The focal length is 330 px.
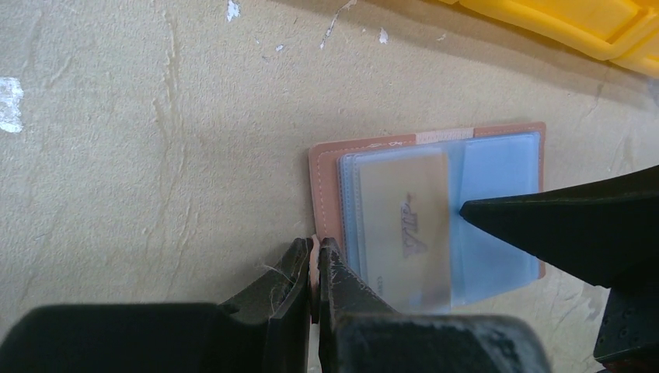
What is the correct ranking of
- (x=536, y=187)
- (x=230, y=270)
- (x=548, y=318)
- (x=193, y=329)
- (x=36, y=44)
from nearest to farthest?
(x=193, y=329), (x=36, y=44), (x=230, y=270), (x=536, y=187), (x=548, y=318)

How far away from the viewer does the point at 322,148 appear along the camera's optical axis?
15.4 centimetres

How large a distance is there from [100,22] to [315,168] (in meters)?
0.095

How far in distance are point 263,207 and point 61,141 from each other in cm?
7.5

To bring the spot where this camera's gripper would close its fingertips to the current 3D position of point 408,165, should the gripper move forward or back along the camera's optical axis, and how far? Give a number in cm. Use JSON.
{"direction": "forward", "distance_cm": 2.0}

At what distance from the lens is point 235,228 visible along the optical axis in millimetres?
143

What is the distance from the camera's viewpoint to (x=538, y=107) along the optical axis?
21.6 centimetres

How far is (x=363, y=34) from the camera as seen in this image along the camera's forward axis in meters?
0.157

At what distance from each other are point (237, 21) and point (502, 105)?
0.517 ft

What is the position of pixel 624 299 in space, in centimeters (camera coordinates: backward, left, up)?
(-14.9, -13.0, -4.9)

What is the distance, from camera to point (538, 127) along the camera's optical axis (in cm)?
21.7

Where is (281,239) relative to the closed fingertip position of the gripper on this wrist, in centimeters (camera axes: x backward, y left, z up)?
(-0.4, 1.6, 0.2)

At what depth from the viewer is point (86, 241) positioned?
4.74 inches

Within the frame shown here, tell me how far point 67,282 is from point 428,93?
0.179m

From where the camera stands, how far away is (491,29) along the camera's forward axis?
0.625ft

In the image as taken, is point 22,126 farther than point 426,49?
No

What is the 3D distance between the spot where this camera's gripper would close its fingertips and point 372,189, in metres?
0.038

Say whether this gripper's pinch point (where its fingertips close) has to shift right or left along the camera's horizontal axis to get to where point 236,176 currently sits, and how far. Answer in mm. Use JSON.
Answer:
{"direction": "left", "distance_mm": 33}

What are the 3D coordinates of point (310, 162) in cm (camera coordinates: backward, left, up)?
(-15.2, 1.1, 1.3)

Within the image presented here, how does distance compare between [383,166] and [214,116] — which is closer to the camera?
[214,116]

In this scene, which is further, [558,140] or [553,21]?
[558,140]

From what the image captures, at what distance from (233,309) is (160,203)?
7.7 cm

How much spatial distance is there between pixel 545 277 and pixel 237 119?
0.238 m

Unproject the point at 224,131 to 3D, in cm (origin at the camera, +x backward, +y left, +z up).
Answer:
(-13.6, 4.5, 2.4)

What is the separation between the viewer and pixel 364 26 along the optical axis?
0.157 m

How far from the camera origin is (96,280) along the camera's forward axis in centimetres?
12.3

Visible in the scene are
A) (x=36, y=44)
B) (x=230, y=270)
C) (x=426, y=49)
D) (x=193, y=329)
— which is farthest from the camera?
(x=426, y=49)
